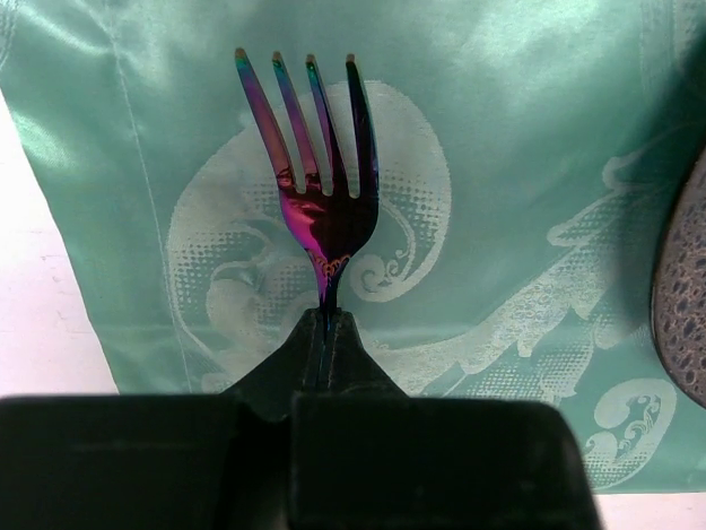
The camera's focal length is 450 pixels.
Prompt: What depth does the camera see the surface at [157, 387] at?
Response: 179 millimetres from the camera.

Prompt: What depth does the camera see the surface at [105, 253] at?
Response: 140 millimetres from the camera.

Prompt: What depth does the camera see the surface at [672, 270] at?
Response: 134 millimetres from the camera.

Prompt: What depth does the camera see the surface at [674, 358] at?
Response: 155 millimetres from the camera.

Prompt: What depth does the camera see the surface at [339, 378] at?
Response: 87 millimetres from the camera.

Prompt: What depth does the camera see the surface at [609, 121] at?
Response: 119 millimetres from the camera.

